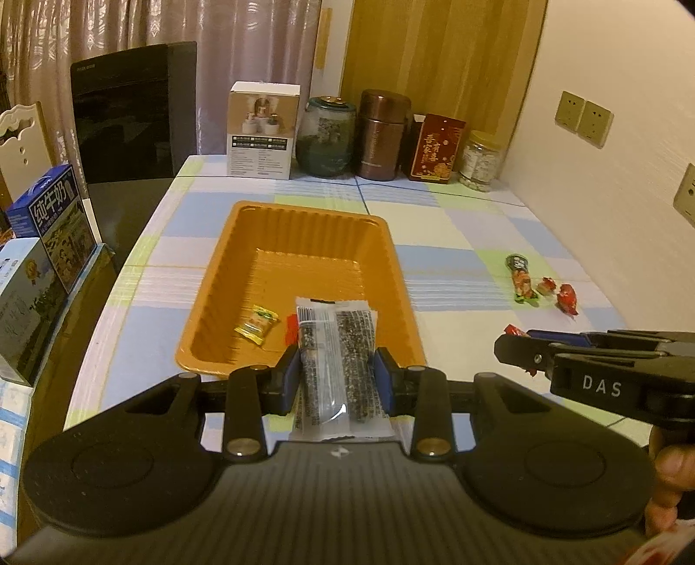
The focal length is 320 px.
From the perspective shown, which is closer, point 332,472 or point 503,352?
point 332,472

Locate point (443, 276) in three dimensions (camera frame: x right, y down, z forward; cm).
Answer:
(15.8, 0.2, 47.2)

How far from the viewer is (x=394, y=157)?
0.68m

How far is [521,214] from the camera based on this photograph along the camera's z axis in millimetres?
700

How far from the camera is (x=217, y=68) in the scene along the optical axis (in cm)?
120.9

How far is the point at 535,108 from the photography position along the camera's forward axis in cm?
65.8

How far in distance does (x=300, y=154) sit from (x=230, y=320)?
1.449ft

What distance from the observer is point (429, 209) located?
63.1 centimetres

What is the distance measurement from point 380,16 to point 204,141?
1190mm

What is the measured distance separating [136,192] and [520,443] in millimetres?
984

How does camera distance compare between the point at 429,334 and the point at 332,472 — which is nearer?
the point at 332,472

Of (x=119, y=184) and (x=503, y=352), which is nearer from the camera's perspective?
(x=503, y=352)

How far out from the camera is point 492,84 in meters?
0.66

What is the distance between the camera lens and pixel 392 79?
0.64 m

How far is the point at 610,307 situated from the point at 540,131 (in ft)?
1.55

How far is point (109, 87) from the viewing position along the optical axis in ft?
1.85

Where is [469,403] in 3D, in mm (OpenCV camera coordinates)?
(40, 39, 87)

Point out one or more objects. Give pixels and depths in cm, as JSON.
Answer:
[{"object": "small jar", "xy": [480, 161], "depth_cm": 70.4}, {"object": "white box", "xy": [263, 131], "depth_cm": 56.4}, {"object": "red tin", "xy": [437, 148], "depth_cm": 67.5}, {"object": "yellow candy", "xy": [256, 324], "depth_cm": 33.9}, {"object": "orange tray", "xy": [304, 226], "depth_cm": 44.2}, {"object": "brown canister", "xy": [382, 135], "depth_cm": 63.7}]
